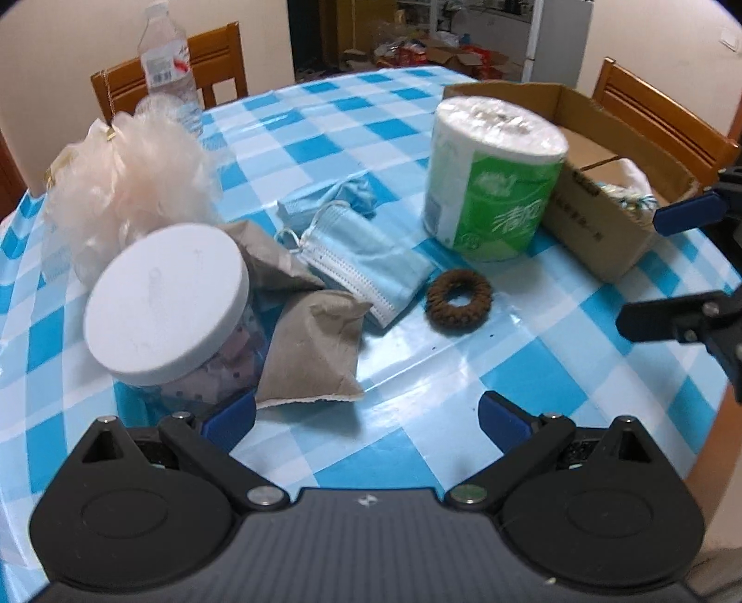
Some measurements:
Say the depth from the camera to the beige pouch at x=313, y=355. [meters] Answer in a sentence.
The depth of the beige pouch at x=313, y=355 is 0.175 meters.
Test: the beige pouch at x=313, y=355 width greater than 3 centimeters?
yep
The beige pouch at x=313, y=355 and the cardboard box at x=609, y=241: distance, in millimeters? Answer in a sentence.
The estimated distance from the cardboard box at x=609, y=241 to the beige pouch at x=313, y=355 is 231 millimeters.
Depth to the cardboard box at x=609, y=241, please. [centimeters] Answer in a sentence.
From where the picture was taken, the cardboard box at x=609, y=241 is about 21.6 centimeters away.
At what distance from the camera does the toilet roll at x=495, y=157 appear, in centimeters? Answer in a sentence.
The camera is separated from the toilet roll at x=495, y=157 by 18.3 centimeters.
